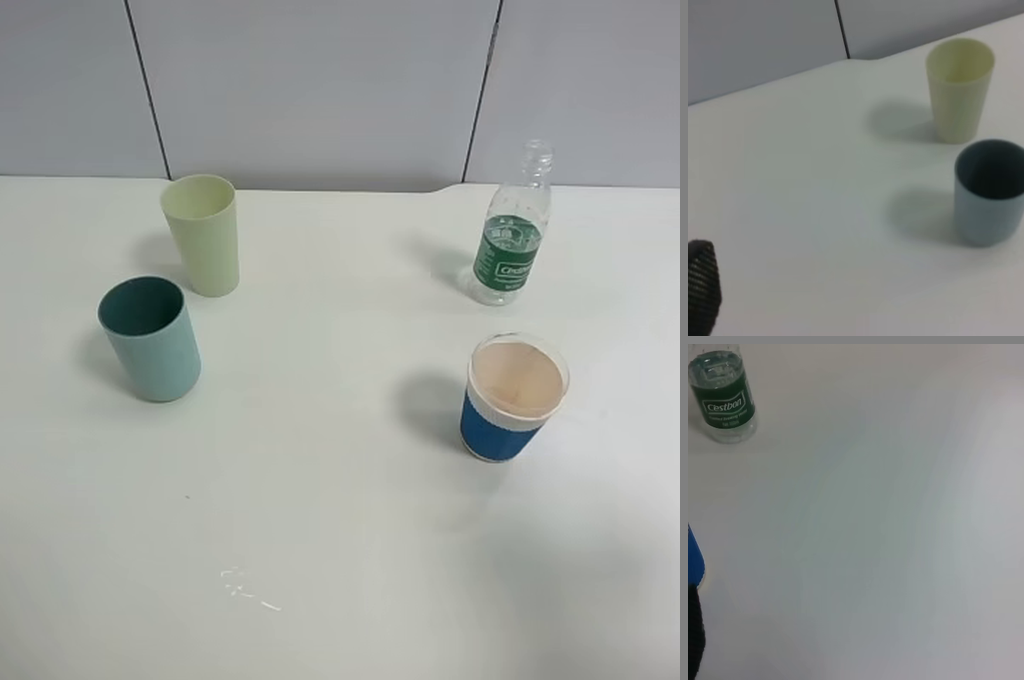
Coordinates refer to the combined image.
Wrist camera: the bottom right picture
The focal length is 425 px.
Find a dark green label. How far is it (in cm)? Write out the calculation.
Pixel: (721, 392)
Edge pixels: (701, 410), (750, 396)
Size in the image = sqrt((750 - 701)**2 + (410 - 396)**2) = 51 px
Real size ~ 5.0 cm
Depth = focal length * real size / size in the image = 425 * 5.0 / 51 = 41.7 cm
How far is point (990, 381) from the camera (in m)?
0.55
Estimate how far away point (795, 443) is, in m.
0.46
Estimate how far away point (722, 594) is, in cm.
34.6
